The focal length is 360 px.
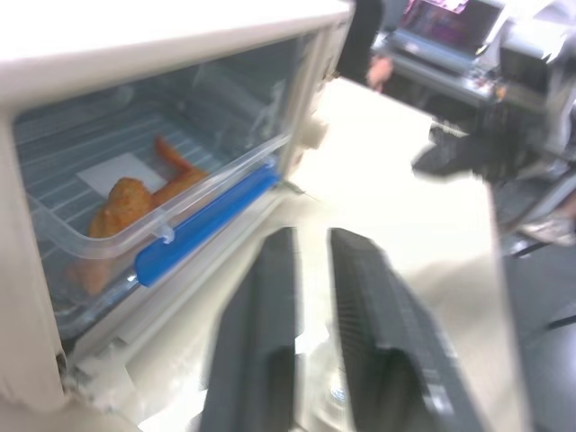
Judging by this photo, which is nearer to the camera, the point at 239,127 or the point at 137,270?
the point at 137,270

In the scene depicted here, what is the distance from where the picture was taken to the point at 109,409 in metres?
0.189

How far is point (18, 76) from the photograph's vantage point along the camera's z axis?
9.3 cm

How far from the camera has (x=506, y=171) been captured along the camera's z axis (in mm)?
294

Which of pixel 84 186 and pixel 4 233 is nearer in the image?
pixel 4 233

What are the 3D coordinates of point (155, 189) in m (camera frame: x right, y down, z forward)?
(-0.109, -0.023, 0.291)

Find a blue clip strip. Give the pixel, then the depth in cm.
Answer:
[207,220], 26.0 cm

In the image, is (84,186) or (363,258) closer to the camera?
(363,258)

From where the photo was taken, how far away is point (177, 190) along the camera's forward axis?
28.8cm

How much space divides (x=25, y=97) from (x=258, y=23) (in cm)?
11.7

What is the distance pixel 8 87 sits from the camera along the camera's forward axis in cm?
9.2

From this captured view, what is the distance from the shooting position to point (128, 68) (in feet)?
0.395

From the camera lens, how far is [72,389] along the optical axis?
188 millimetres

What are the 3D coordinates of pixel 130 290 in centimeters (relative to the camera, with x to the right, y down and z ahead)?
(-10.2, 4.8, 23.0)

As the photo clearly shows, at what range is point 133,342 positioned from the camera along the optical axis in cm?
21.7

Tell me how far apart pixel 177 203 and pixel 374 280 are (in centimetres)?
19.1

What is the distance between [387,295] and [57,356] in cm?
17.0

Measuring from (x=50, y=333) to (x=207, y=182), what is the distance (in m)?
0.146
